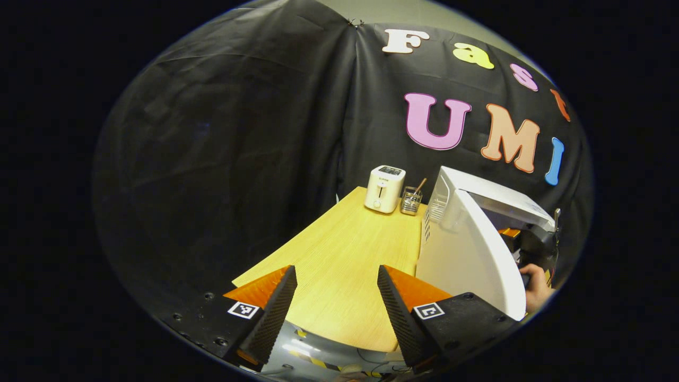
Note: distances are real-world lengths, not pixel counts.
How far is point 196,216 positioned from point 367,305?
0.47m

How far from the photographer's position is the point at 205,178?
337 mm

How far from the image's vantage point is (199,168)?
0.31 m

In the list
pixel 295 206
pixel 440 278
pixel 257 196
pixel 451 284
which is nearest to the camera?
pixel 451 284

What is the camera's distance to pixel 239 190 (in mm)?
442

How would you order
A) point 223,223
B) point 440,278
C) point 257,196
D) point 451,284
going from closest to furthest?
point 451,284
point 440,278
point 223,223
point 257,196

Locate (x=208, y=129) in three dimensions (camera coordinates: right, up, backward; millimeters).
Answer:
(-327, 182, -301)

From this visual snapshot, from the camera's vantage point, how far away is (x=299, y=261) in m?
0.35

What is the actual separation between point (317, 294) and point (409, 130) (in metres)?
0.81

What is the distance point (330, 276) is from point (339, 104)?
2.620 feet

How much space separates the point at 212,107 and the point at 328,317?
582 millimetres

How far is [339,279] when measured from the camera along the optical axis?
1.043 feet

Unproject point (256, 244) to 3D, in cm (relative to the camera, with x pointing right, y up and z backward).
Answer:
(-30.0, -21.0, -54.2)

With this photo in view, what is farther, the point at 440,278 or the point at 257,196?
the point at 257,196

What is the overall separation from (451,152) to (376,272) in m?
0.66

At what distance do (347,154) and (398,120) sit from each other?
322mm

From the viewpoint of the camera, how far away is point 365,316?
0.763 ft

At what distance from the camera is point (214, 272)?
0.39m

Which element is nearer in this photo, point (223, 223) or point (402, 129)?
point (223, 223)

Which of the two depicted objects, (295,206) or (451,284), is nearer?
(451,284)

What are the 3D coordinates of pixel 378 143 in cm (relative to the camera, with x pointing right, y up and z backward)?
(19.7, 28.2, -79.1)

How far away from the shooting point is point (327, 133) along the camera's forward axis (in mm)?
750

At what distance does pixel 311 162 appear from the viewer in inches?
29.60
